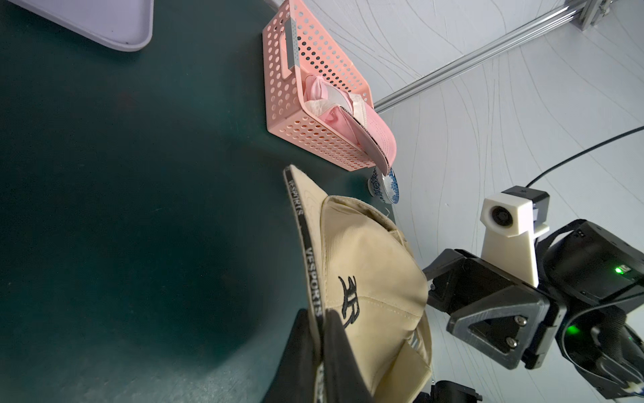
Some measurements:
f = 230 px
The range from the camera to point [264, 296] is 27.9 cm.
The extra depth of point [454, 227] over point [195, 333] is 48.4 cm.
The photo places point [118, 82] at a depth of 20.7 cm.
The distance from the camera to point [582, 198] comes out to 54.3 cm.
